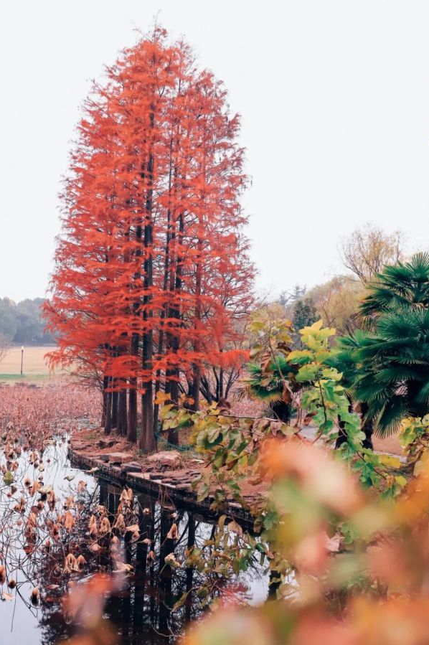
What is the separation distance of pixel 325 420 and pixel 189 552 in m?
1.94

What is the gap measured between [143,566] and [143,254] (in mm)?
10700

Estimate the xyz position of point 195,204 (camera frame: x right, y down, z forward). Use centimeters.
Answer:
(-56, -347, 1806)

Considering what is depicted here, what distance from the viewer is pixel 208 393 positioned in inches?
943

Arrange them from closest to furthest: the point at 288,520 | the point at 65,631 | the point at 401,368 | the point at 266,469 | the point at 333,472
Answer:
the point at 333,472
the point at 288,520
the point at 266,469
the point at 65,631
the point at 401,368

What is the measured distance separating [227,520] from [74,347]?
9957mm

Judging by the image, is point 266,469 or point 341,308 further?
point 341,308

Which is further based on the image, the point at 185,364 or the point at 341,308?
the point at 341,308

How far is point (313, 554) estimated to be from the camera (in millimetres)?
1495

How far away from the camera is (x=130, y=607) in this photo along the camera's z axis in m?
8.09

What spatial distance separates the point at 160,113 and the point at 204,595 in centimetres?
1473

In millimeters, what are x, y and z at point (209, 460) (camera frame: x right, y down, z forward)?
(-33, 842, 3735)

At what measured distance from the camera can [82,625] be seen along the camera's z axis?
759 cm

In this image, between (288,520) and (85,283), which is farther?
(85,283)

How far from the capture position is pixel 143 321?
1723cm

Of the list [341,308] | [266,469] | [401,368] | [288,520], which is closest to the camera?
[288,520]

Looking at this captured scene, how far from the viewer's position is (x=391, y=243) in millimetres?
35125

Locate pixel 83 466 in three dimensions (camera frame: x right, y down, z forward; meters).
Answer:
(-3.85, 4.24, 17.96)

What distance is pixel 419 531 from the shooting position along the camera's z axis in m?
2.20

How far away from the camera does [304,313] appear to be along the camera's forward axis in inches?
1389

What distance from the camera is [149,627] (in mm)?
7506

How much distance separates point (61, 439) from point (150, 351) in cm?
568

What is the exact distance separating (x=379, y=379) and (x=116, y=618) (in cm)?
533
